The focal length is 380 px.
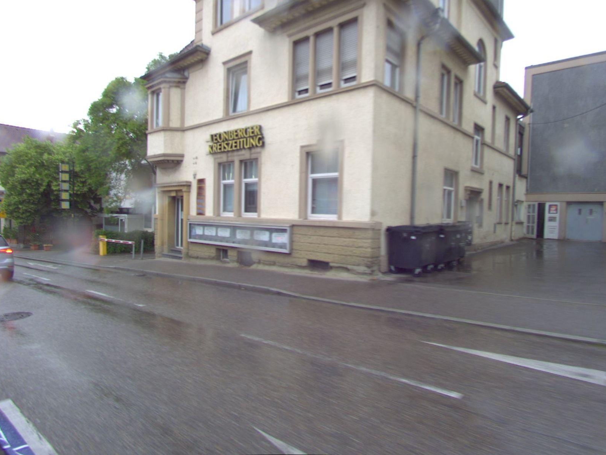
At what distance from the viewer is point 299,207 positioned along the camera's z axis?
11249mm

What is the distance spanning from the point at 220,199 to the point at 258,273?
418 cm

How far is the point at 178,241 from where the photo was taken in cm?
1687

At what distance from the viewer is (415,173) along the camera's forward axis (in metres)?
11.4

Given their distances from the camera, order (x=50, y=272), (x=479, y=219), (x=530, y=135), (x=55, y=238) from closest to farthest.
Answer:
(x=50, y=272) → (x=479, y=219) → (x=530, y=135) → (x=55, y=238)

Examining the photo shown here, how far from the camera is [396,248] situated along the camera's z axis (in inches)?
396

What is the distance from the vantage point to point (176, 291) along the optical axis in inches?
645

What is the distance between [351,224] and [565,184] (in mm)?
18373

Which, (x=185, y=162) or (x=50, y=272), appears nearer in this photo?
(x=50, y=272)

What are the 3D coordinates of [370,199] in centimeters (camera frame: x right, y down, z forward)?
(173, -69, 968)

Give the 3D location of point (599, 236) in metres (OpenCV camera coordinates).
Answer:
(16.23, 0.47, 21.33)

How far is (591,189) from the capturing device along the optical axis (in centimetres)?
2139

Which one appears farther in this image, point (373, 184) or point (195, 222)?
point (195, 222)

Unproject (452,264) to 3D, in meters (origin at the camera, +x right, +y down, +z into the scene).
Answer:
(4.42, 1.05, 11.36)

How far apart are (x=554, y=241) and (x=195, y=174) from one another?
20.6 metres

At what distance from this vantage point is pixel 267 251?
39.7ft

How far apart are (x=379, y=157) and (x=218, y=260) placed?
7.22m

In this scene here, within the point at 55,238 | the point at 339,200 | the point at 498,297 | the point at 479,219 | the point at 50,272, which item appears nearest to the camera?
the point at 498,297

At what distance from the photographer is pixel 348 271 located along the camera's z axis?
33.5ft

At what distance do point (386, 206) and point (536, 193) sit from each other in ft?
56.6

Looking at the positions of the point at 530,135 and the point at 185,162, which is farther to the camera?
the point at 530,135

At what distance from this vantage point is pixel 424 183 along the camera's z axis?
12115 millimetres

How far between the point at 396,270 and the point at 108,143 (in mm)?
17578
